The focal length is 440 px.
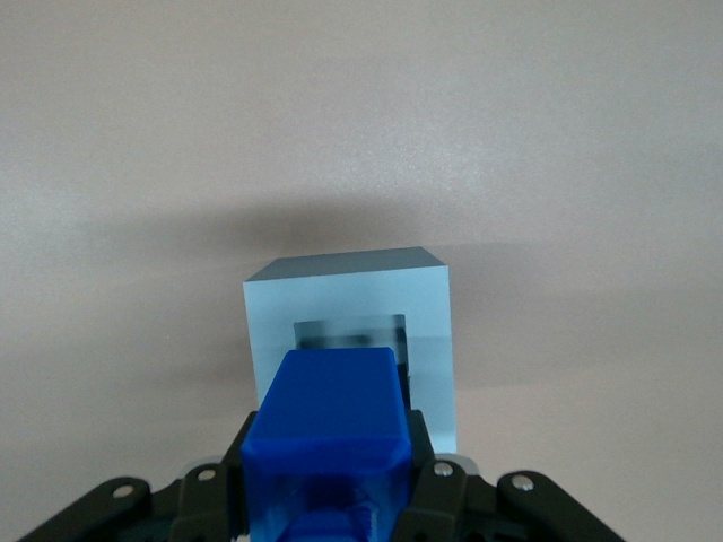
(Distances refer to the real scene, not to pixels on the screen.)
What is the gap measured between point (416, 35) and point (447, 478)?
0.236m

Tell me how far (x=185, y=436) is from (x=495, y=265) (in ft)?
0.753

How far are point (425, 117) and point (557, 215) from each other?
0.101 metres

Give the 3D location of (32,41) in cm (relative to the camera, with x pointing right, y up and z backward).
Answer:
(-19.0, 13.1, -24.6)

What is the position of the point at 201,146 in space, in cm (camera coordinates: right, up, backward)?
(-9.8, 7.4, -25.7)

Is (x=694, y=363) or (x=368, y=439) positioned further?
(x=694, y=363)

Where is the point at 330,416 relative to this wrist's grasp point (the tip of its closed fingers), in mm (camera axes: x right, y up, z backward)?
(-1, 11, 29)

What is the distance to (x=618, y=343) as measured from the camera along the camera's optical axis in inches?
11.06

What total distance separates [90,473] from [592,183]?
14.76 inches

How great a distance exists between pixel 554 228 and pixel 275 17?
207mm

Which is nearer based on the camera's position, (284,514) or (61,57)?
(284,514)

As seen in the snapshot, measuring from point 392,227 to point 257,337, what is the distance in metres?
0.112

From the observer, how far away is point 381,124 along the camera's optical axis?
10.10 inches

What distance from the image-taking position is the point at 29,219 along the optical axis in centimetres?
26.1

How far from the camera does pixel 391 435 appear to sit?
0.115m

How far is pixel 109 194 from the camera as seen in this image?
0.853 ft

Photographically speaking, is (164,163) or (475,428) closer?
(164,163)

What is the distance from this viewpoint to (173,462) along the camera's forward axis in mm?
288

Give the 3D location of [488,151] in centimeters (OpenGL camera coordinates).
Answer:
(7.3, 7.2, -26.0)

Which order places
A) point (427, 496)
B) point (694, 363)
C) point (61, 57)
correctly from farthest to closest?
1. point (694, 363)
2. point (61, 57)
3. point (427, 496)

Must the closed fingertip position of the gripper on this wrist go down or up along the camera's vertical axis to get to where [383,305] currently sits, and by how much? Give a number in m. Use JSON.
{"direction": "up", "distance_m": 0.038}

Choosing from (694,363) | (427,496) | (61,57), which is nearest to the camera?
(427,496)

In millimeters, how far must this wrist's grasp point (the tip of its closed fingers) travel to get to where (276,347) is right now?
54

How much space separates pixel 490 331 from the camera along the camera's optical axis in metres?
0.278

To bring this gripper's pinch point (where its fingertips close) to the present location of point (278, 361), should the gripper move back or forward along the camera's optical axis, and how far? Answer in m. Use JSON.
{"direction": "forward", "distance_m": 0.042}

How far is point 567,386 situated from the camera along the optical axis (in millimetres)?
285

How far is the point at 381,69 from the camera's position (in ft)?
0.825
